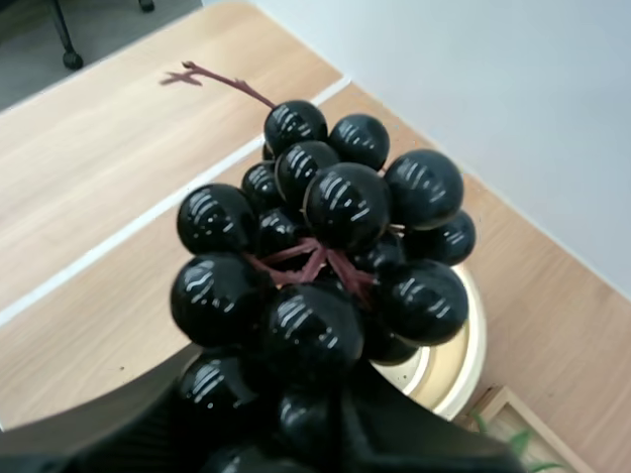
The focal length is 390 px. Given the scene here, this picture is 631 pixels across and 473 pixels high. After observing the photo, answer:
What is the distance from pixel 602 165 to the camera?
0.928 feet

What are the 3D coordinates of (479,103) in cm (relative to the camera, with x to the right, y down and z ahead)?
(14.0, -11.4, 33.5)

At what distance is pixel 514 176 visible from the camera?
0.355 meters

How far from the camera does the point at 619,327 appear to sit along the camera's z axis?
324 mm

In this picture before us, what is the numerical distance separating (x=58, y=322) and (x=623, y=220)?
0.467m

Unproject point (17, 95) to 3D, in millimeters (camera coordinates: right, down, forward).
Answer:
(-999, -475, 1328)

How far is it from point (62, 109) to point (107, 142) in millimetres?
79

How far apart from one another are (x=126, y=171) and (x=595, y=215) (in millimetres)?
432

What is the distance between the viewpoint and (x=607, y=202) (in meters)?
0.298

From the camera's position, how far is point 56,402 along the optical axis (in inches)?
12.10

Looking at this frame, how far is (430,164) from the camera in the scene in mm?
100

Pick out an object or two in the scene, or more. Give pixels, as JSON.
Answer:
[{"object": "reddish stem", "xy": [316, 260]}]

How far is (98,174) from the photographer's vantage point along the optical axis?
1.319 feet

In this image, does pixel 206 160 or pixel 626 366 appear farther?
pixel 206 160

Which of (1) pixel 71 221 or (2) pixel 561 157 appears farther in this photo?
(1) pixel 71 221

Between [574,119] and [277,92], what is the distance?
297 mm

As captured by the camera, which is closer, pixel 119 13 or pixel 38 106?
pixel 38 106

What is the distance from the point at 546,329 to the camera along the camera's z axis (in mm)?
325
